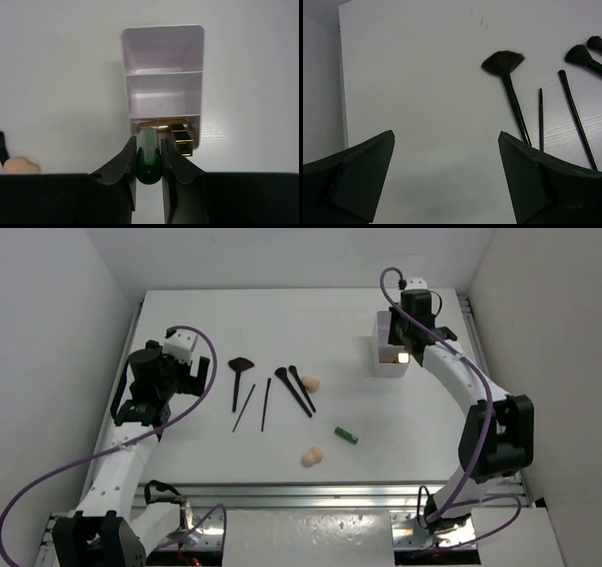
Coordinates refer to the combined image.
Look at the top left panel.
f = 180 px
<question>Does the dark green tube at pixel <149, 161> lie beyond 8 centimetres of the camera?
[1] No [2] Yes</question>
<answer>2</answer>
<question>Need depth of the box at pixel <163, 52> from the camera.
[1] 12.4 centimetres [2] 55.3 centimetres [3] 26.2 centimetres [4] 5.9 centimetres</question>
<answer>3</answer>
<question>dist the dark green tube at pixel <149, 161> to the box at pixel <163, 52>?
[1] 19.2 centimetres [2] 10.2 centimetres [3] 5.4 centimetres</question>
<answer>1</answer>
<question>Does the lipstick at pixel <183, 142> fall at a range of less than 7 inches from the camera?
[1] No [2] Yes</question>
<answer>1</answer>
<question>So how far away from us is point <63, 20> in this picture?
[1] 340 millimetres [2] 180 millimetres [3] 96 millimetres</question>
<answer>1</answer>
